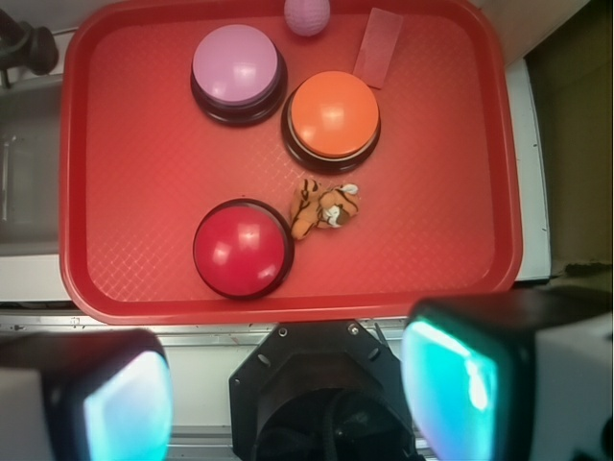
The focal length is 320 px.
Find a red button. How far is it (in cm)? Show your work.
Location: (241, 249)
Edge pixels: (193, 249), (294, 249)
Span in the image = 294 − 193 = 101 px
Physical span ≈ 8.1 cm
Distance = focal length × physical span ÷ span in the image = 320 × 8.1 ÷ 101 = 25.7 cm
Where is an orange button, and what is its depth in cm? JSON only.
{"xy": [332, 117], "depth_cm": 25.2}
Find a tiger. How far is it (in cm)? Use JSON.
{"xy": [324, 207], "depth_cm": 24.9}
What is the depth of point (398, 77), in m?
0.294
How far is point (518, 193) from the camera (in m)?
0.276
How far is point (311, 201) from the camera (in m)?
0.251
